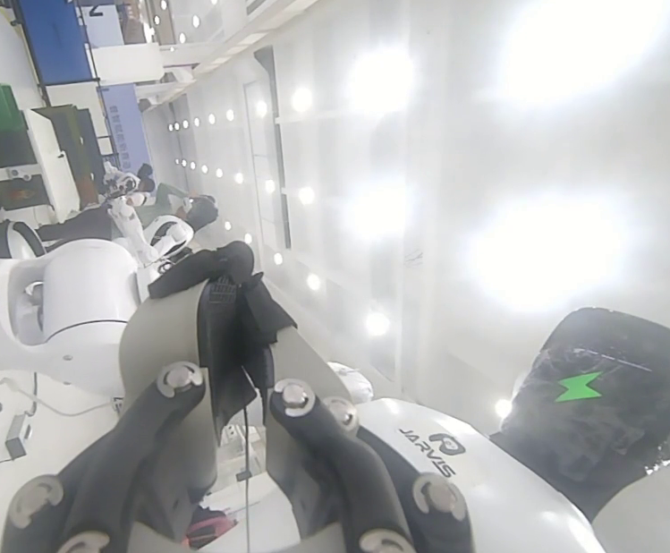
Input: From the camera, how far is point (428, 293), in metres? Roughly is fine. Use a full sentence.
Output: The camera sees point (428, 293) at a depth of 5.16 metres.
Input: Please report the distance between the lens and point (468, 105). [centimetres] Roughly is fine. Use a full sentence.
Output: The camera sees point (468, 105) at a depth of 433 centimetres.
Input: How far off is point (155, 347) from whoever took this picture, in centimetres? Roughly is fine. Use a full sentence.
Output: The z-distance from the camera to point (155, 347) is 10 centimetres.
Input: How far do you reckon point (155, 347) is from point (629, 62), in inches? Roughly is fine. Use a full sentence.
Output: Measured in 3D, the distance from point (155, 347) to point (629, 62) is 163 inches.
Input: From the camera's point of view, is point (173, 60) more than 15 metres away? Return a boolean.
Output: false
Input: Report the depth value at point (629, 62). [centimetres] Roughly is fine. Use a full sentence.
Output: The camera sees point (629, 62) at a depth of 341 centimetres.
